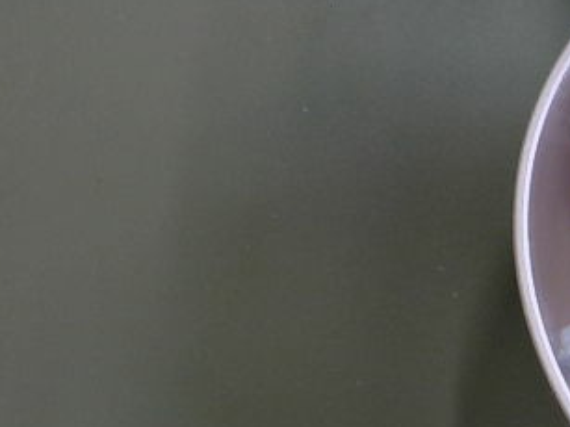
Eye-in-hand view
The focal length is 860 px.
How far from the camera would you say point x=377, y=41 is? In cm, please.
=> 34.9 cm.
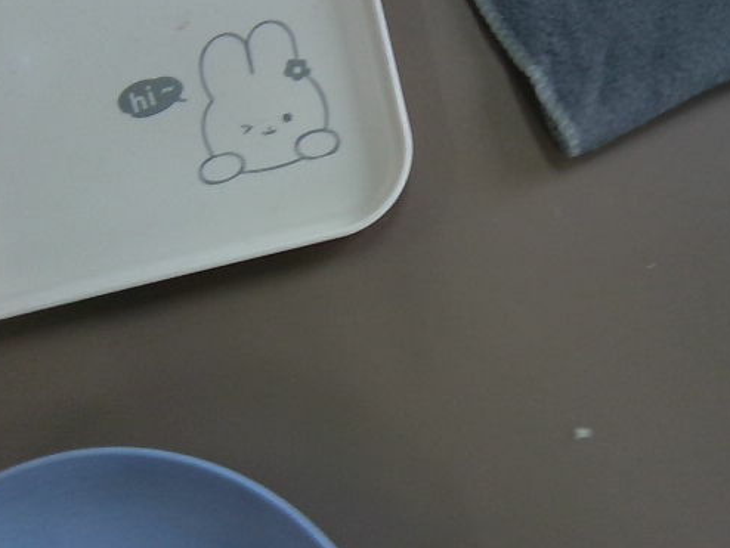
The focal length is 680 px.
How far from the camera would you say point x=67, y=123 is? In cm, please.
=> 29.4 cm.
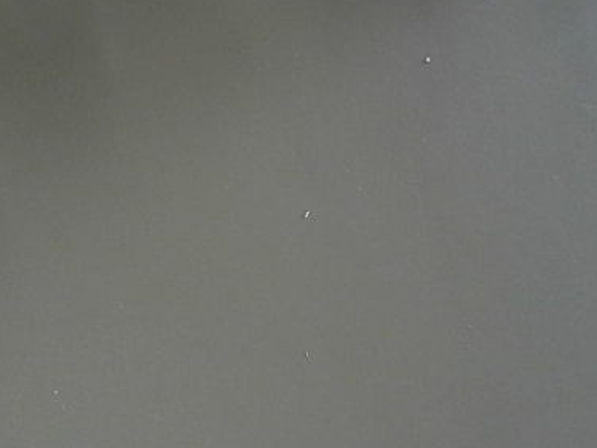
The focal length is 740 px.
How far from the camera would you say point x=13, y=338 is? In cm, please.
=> 33.3 cm.
